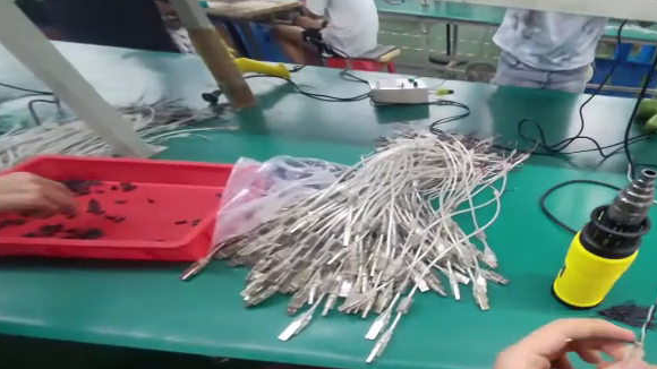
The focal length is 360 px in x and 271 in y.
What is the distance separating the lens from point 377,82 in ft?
3.587

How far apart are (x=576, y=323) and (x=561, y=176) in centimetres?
60.7

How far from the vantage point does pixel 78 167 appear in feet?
3.097

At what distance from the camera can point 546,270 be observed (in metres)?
0.465

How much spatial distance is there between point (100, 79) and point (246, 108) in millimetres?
555

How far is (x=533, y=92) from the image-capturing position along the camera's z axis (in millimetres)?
1053

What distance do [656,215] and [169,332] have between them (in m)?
0.823

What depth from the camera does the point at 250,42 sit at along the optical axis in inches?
111.77

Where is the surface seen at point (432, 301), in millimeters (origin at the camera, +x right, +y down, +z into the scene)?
(128, 214, 474)

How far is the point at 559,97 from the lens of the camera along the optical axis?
3.357ft

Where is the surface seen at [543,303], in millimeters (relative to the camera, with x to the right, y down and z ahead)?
(271, 216, 409)

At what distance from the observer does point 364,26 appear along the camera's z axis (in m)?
2.082

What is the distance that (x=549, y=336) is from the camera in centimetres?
18.2

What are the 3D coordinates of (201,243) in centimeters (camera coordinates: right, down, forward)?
(-16.4, 11.6, 64.6)

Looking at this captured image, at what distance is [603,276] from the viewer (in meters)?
0.319
